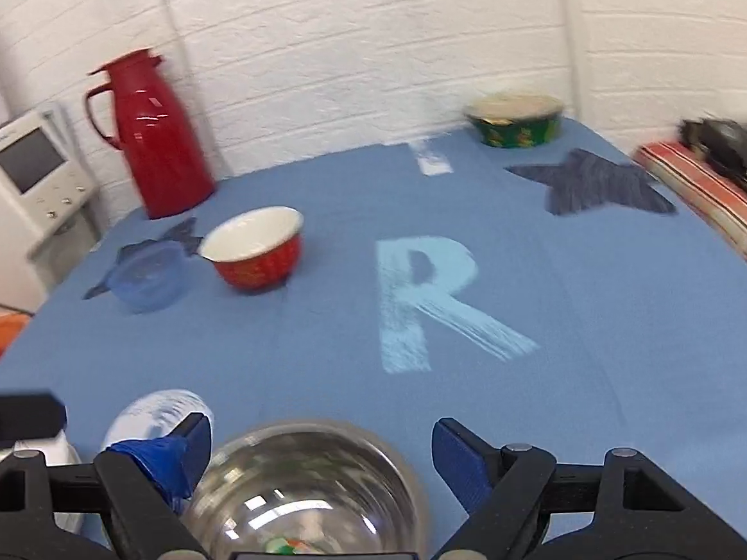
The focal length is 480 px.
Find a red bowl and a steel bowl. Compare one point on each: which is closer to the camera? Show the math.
Red bowl: pixel (249, 265), depth ≈ 45.3 cm
Steel bowl: pixel (296, 485), depth ≈ 26.9 cm
Depths: 26.9 < 45.3
Answer: steel bowl
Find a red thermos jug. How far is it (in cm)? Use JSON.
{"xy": [157, 140], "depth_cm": 73.8}
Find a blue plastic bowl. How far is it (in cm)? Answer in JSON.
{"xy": [150, 288], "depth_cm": 50.3}
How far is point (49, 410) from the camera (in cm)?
15.4
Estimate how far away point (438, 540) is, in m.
0.23
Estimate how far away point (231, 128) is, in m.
0.83
